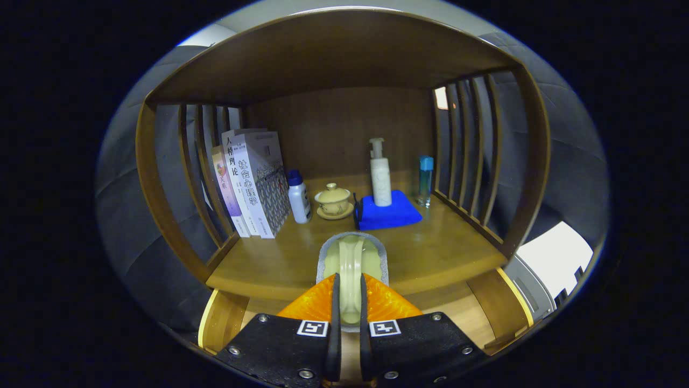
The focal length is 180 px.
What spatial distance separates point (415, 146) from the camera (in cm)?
44.5

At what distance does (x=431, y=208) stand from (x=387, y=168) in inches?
6.34

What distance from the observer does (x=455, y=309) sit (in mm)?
226

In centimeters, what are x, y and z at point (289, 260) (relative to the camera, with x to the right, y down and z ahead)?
(-10.4, 11.7, 27.8)

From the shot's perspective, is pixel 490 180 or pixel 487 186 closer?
pixel 490 180

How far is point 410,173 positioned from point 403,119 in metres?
0.179

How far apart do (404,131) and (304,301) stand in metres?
0.474

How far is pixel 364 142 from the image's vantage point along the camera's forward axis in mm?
437

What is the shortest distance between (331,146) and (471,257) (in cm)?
42.4

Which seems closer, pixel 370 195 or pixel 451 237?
pixel 451 237

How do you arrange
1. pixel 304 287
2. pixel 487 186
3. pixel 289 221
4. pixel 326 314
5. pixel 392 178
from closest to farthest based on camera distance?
pixel 326 314 → pixel 304 287 → pixel 487 186 → pixel 289 221 → pixel 392 178

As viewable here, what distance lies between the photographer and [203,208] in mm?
242

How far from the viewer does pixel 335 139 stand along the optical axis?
43.0cm

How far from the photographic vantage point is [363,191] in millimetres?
496

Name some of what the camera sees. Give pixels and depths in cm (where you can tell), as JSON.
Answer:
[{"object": "saucer", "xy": [336, 217], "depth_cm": 38.7}, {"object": "blue cloth", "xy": [389, 213], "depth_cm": 37.6}, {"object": "countertop stand books", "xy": [253, 183], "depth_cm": 28.6}, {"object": "blue cap", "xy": [294, 175], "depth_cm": 35.1}, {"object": "pale greenish scrubbing brush", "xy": [353, 258]}, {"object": "wooden countertop", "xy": [441, 253], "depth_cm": 25.6}]

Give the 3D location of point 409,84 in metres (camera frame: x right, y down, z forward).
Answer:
(0.153, -0.342, 0.334)

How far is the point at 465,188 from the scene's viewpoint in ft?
1.091

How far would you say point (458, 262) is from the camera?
0.226 m
